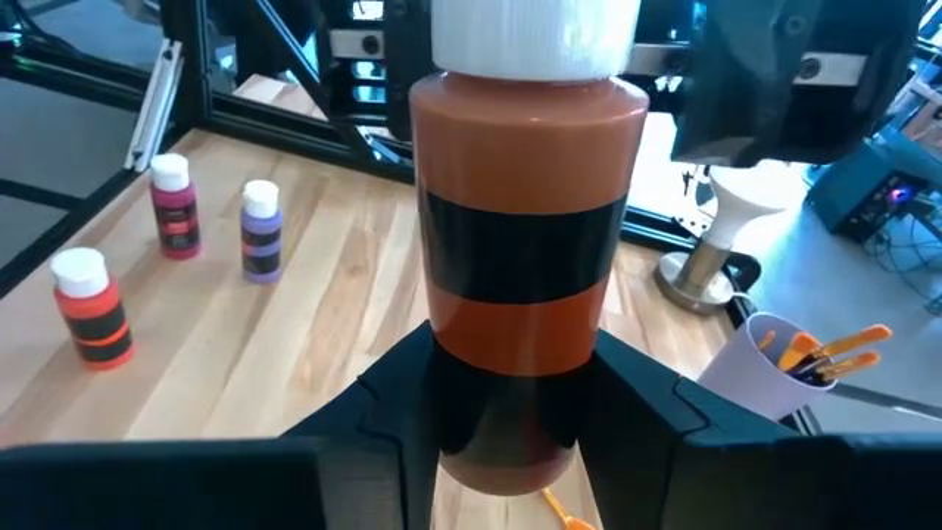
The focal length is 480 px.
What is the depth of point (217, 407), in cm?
35.9
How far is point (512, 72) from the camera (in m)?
0.060
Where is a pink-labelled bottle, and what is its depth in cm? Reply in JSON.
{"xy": [171, 186], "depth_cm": 40.1}
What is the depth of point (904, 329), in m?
2.375
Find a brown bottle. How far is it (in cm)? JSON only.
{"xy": [527, 122], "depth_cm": 5.9}
